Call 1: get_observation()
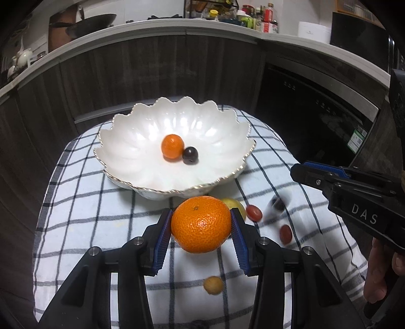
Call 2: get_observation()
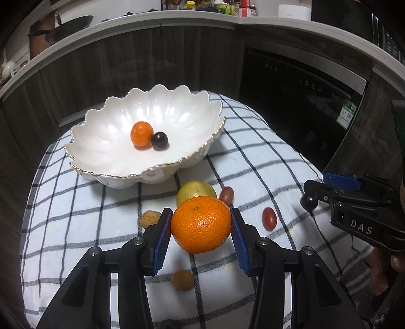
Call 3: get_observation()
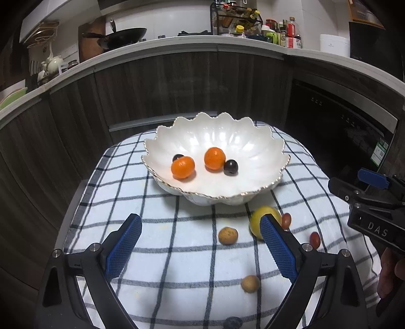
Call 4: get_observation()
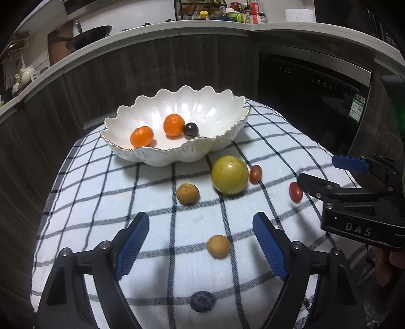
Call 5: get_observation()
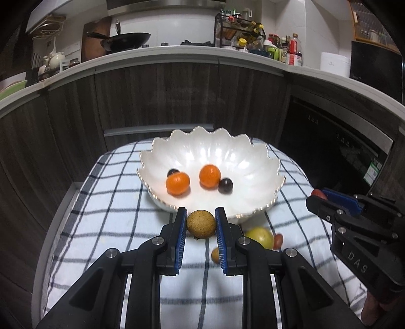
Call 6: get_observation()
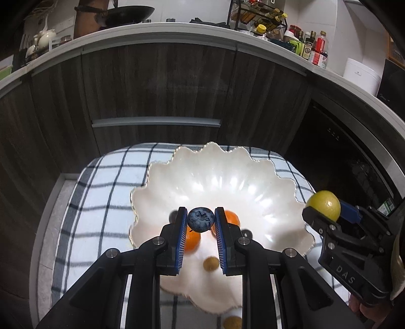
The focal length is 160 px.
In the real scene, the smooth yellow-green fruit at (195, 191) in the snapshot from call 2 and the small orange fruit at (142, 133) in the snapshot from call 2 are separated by 14.7 cm, point to point.
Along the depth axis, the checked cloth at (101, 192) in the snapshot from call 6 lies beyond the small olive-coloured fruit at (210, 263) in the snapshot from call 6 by 7.4 cm.
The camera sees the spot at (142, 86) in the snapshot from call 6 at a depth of 49.1 cm.
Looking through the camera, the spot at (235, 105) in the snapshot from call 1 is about 79.9 cm away.
